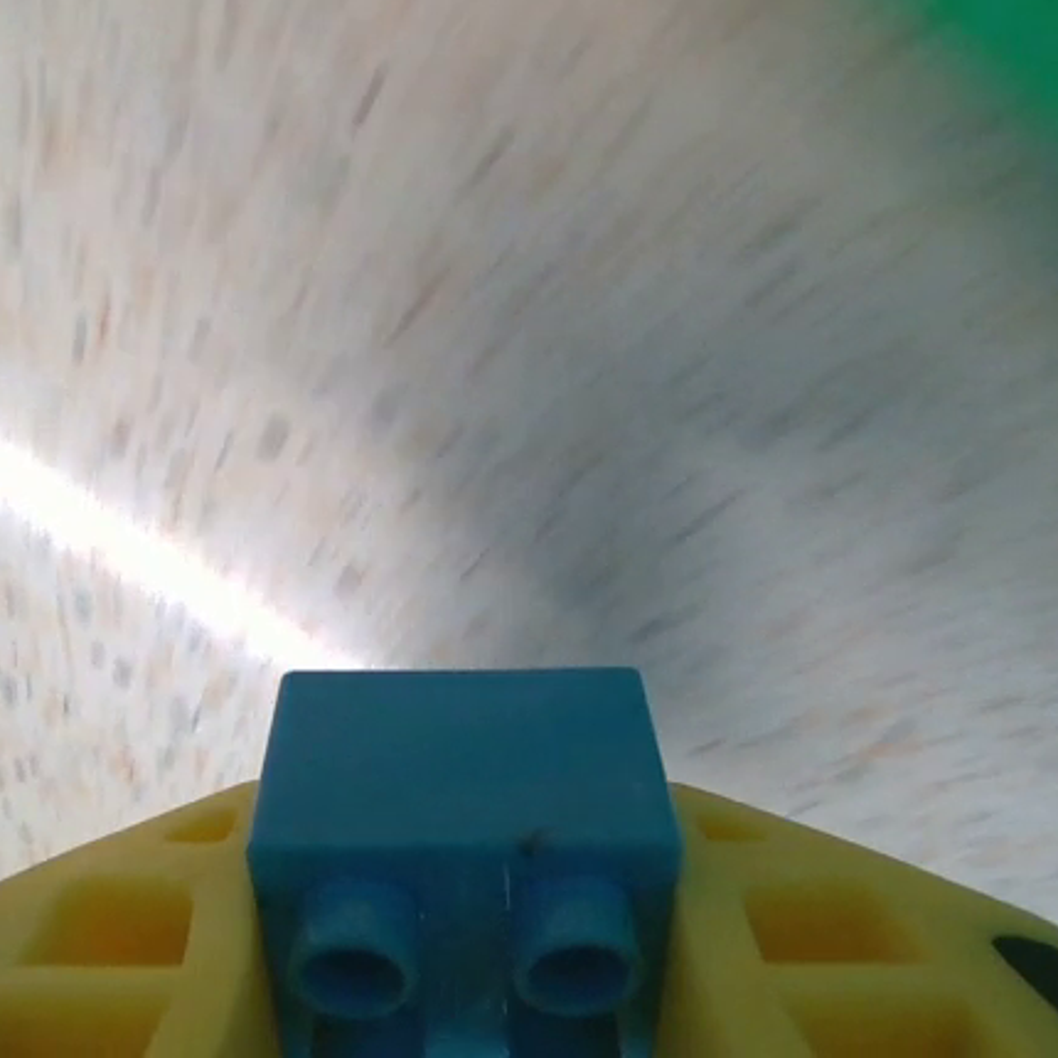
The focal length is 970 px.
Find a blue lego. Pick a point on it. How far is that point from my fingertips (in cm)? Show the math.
Where the fingertips would meet: pixel (468, 835), depth ≈ 9.3 cm
Blue lego: pixel (463, 842), depth ≈ 7.0 cm
Forward = object depth − fingertip depth = 7.0 − 9.3 = -2.3 cm
Right of the fingertips ≈ -0.1 cm
Down from the fingertips ≈ -0.8 cm
Straight-line distance = √(forward² + right² + down²) = √((-2.3)² + (-0.1)² + (-0.8)²) = 2.4 cm
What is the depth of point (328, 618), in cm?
14.8
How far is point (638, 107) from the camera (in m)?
0.126
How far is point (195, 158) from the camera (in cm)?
13.1
